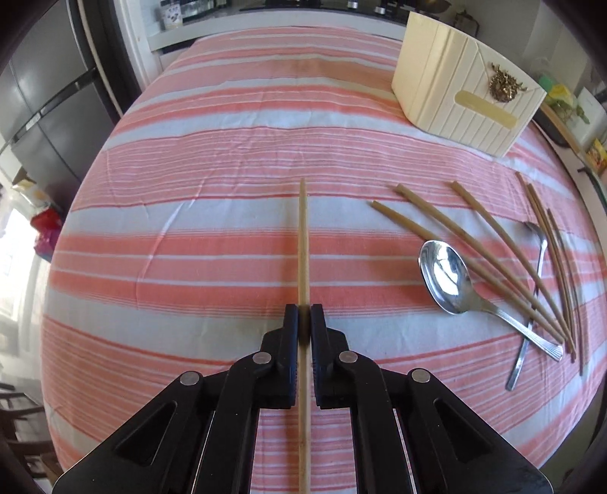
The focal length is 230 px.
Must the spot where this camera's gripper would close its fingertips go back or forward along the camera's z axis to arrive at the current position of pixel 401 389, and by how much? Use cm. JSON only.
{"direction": "back", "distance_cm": 6.7}

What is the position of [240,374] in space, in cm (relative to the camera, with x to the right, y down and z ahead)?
(-1.9, 3.9, 6.5)

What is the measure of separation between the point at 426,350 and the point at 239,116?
0.811ft

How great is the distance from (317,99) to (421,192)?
0.480 ft

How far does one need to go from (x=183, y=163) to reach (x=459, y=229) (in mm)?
229

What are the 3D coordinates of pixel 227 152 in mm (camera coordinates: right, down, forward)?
(-61, -81, 175)

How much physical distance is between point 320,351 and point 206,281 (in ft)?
0.276

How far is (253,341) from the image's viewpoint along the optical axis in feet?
0.390

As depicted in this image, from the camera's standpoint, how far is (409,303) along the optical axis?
0.130 m

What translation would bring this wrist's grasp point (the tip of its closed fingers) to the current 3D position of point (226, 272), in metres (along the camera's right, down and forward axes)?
(-0.044, -0.022, 0.004)

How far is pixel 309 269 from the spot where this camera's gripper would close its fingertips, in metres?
0.025

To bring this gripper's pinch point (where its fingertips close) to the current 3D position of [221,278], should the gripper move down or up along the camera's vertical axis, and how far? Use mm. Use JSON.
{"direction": "up", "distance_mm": 19}

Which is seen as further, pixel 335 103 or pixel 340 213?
pixel 335 103

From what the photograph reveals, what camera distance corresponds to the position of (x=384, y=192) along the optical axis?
163 millimetres

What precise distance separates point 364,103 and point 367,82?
6.7cm

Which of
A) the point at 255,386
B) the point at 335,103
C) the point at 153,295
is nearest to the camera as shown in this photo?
the point at 255,386

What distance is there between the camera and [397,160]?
0.179 m

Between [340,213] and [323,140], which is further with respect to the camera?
[323,140]

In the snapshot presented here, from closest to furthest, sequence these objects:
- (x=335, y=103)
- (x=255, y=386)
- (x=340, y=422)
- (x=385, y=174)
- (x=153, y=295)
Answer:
(x=255, y=386)
(x=340, y=422)
(x=153, y=295)
(x=385, y=174)
(x=335, y=103)

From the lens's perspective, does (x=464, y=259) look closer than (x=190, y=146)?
Yes

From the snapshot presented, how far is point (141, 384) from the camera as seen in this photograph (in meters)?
0.101

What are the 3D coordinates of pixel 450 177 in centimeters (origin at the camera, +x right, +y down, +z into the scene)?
(13.6, -6.8, 17.6)

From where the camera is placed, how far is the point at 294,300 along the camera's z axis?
0.130m

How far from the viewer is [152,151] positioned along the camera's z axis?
178mm

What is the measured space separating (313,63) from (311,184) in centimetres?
24.4

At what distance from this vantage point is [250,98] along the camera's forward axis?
0.689 ft

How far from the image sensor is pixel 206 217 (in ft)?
0.489
